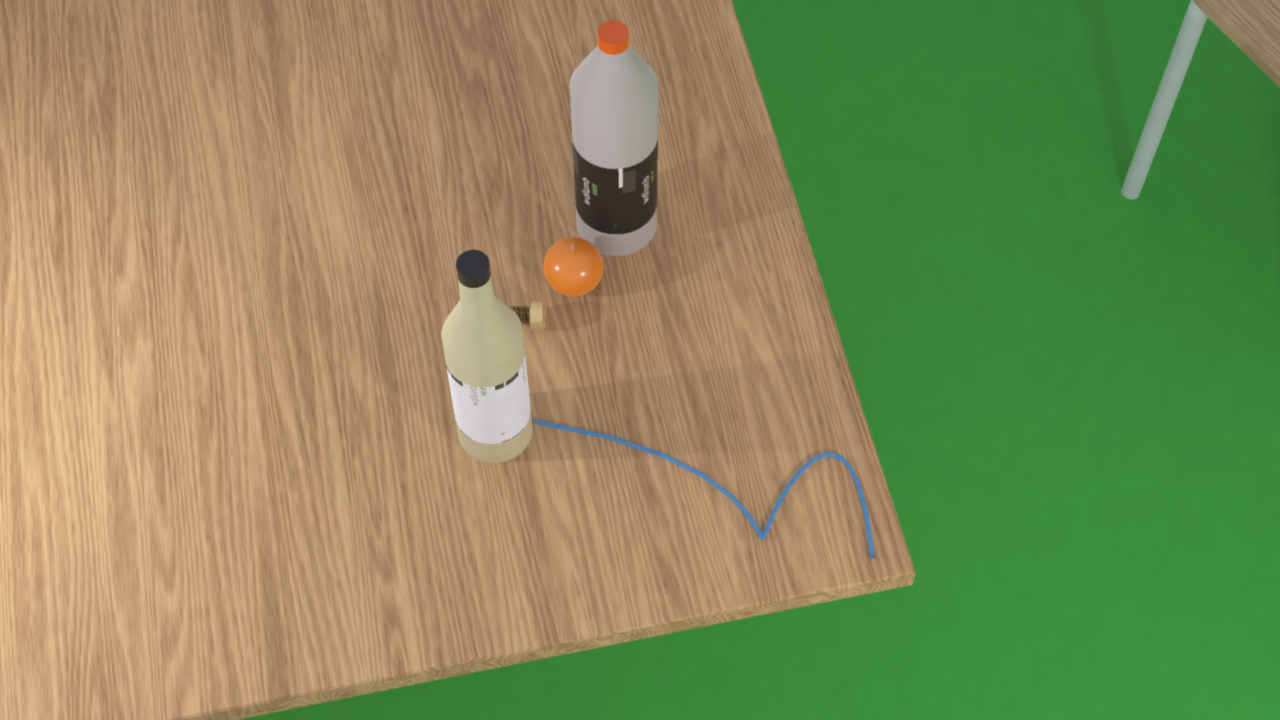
The depth of the bottle located at (486, 367) is 1.73 metres.
The distance between the camera and the point at (623, 123) comes out to 1.83 metres.
The point at (495, 105) and the point at (1264, 83) differ in depth, and the closer of them is the point at (495, 105).
The distance between the lens and the point at (1151, 453) is 2.62 metres.
The vector from the point at (583, 263) to the bottle located at (486, 367) has a length of 0.26 metres.
Of the two, the point at (991, 186) and the point at (742, 658), the one nearest the camera is the point at (742, 658).
Looking through the camera, the point at (583, 263) is about 1.95 metres away.
